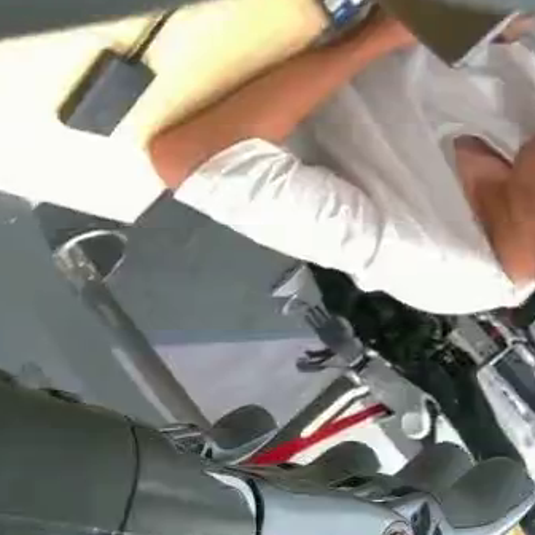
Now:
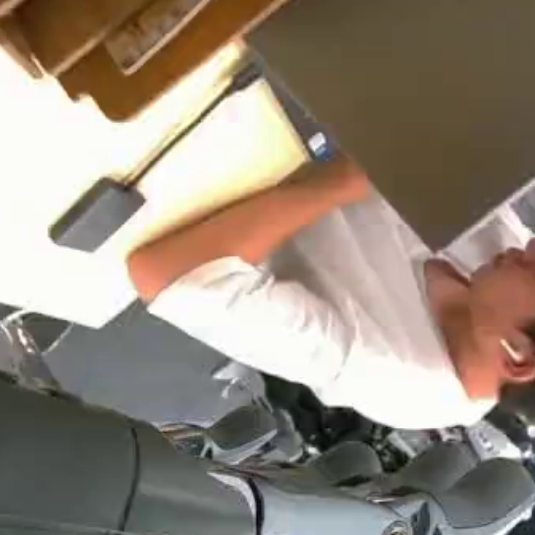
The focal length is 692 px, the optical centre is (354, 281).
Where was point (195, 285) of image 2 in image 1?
[218, 171]
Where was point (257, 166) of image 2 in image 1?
[273, 34]
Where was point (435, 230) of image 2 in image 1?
[452, 40]
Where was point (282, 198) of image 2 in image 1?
[304, 68]
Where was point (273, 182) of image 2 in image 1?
[292, 52]
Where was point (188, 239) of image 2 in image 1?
[208, 120]
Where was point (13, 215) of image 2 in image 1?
[16, 96]
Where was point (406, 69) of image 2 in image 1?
out of view
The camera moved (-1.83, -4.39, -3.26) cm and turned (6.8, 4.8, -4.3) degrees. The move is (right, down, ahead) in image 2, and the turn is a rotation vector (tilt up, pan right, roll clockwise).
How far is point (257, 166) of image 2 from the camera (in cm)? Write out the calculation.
Same point in image 1: (273, 34)
Lens distortion: small
Corrected for the turn = (273, 34) rotated by (-6.8, -4.8, 4.3) degrees = (233, 114)
Shift in y = 114 - 166 = -52 px
Pixels from centre = 114 - 281 = -167 px
Depth = (focal length · move down - pixels from centre · move ahead) / shift = (692 · (-4.39) - (-167) · (-3.26)) / (-52) = (-3037.88 - 544.42) / (-52) = -3582.3 / (-52) = 68.9 cm
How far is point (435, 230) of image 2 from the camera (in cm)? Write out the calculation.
Same point in image 1: (452, 40)
Lens distortion: small
Corrected for the turn = (452, 40) rotated by (-6.8, -4.8, 4.3) degrees = (405, 136)
Shift in y = 136 - 230 = -94 px
Pixels from centre = 136 - 281 = -145 px
Depth = (focal length · move down - pixels from centre · move ahead) / shift = (692 · (-4.39) - (-145) · (-3.26)) / (-94) = (-3037.88 - 472.7) / (-94) = -3510.58 / (-94) = 37.3 cm
